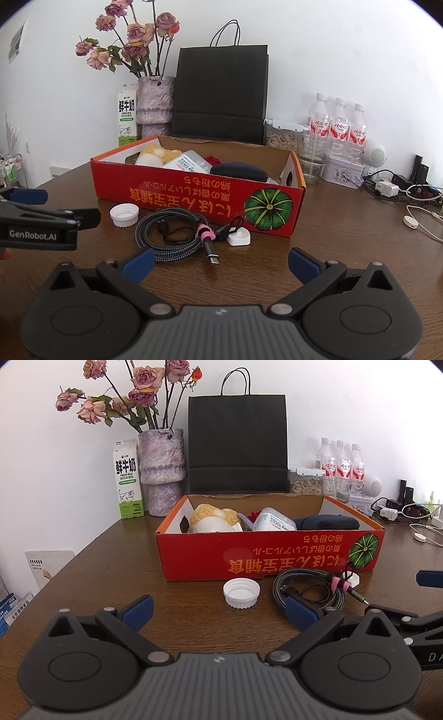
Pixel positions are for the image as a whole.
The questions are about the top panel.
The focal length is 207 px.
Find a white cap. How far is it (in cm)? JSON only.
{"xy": [123, 215], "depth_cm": 24.9}
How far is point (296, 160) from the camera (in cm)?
33.6
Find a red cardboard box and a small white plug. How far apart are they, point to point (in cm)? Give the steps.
Red cardboard box: at (177, 194), depth: about 26.7 cm
Small white plug: at (238, 238), depth: about 23.9 cm
Gap in the image plane: about 9.4 cm
Depth gap = 26.7 - 23.9 = 2.8 cm
Straight-line distance = sqrt(gap in the image plane^2 + depth gap^2) = sqrt(9.4^2 + 2.8^2) = 9.8 cm
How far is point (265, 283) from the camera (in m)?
0.188
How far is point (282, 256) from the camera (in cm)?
22.5
